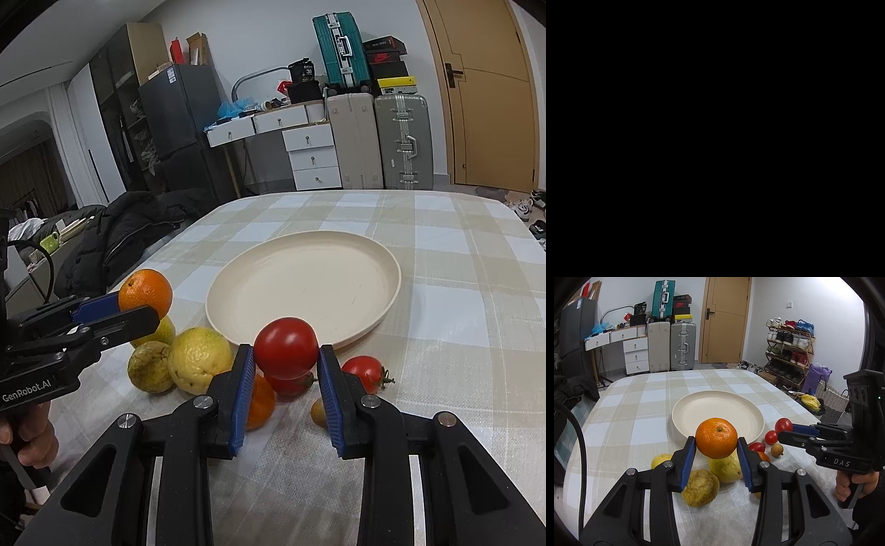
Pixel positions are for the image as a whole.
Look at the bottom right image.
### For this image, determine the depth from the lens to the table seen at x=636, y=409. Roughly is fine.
30cm

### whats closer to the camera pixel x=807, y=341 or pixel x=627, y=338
pixel x=807, y=341

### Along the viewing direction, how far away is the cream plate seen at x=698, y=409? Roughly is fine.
32cm

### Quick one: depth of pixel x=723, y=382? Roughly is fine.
50cm

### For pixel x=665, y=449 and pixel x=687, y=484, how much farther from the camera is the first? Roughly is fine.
9cm

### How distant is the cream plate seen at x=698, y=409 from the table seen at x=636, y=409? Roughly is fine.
17cm

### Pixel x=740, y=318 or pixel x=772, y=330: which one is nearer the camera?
pixel x=772, y=330

